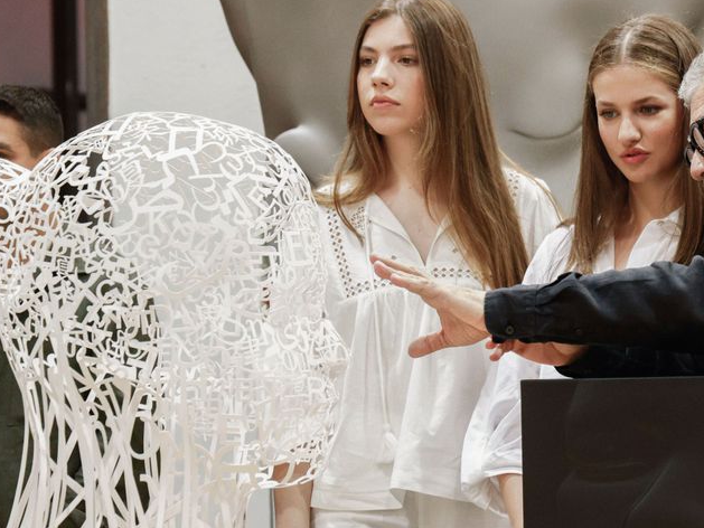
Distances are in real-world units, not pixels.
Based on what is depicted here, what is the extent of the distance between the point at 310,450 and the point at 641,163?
1.19 m

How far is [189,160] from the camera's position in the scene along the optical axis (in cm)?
327

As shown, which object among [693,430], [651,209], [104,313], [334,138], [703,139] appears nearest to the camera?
[693,430]

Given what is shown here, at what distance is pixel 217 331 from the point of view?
3243 mm

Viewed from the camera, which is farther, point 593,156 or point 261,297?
point 593,156

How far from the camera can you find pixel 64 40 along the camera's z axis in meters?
6.40

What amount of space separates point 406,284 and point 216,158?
320 mm

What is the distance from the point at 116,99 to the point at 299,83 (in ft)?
1.60

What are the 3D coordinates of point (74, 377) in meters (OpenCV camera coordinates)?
(-0.35, 0.14, 3.33)

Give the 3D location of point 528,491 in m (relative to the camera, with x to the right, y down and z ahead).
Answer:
(0.19, 0.24, 2.82)

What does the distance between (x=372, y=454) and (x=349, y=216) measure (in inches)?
19.5

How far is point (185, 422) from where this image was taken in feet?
10.5

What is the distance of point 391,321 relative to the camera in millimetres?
4761

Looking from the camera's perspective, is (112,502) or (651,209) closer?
(112,502)

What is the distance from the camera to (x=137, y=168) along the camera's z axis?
327cm

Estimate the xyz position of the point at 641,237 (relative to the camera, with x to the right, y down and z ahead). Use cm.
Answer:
(48, -4, 443)

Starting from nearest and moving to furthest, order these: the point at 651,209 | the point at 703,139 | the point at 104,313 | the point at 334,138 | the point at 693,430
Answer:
the point at 693,430
the point at 104,313
the point at 703,139
the point at 651,209
the point at 334,138

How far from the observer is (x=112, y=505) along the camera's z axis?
3254 millimetres

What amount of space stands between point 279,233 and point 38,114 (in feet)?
8.26

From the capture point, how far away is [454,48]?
16.4 ft

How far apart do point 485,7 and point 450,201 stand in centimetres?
132

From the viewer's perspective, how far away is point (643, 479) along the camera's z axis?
2.74m
